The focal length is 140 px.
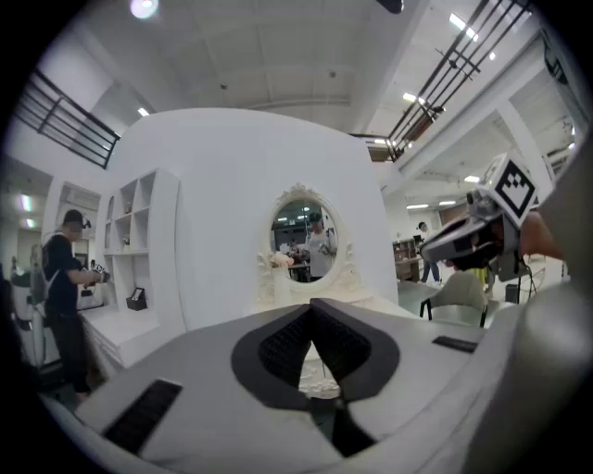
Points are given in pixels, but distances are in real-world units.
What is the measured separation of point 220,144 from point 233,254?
942 millimetres

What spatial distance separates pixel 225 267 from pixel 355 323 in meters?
0.998

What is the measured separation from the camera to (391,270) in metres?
0.894

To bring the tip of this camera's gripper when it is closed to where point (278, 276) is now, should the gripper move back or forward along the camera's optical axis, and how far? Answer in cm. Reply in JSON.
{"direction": "forward", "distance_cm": 64.9}

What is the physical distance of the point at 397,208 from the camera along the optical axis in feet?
11.592

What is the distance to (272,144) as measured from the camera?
0.979m

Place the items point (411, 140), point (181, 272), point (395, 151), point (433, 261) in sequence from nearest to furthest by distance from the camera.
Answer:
point (433, 261)
point (181, 272)
point (411, 140)
point (395, 151)

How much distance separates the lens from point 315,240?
94.2 centimetres

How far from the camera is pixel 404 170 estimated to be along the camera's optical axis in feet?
8.524

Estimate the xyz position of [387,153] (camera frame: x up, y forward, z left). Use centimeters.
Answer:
(204.1, 295.8, -212.7)

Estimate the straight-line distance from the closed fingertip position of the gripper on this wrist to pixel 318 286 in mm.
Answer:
781

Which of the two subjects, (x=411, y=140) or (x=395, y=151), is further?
(x=395, y=151)

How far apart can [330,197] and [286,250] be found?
468 millimetres

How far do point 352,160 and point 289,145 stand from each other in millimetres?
505

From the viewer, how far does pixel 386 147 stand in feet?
9.613

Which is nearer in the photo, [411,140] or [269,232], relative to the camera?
[269,232]

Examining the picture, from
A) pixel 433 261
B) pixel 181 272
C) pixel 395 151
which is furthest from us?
pixel 395 151

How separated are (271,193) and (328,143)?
61.5 cm

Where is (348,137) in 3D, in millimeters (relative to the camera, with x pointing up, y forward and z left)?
(823, 1031, -383)

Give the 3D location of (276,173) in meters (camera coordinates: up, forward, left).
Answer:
(0.429, 0.946, 0.196)

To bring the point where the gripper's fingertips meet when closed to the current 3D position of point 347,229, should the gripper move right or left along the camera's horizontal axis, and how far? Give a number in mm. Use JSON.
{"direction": "right", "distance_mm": 284}

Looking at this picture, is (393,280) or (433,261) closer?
(433,261)

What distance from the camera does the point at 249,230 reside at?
0.904m

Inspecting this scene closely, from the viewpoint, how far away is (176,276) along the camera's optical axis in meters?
0.826

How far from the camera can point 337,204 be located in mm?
933

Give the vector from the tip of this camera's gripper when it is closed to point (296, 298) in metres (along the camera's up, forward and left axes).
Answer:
(-0.353, 0.709, 0.051)

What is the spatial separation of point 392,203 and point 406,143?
1626 mm
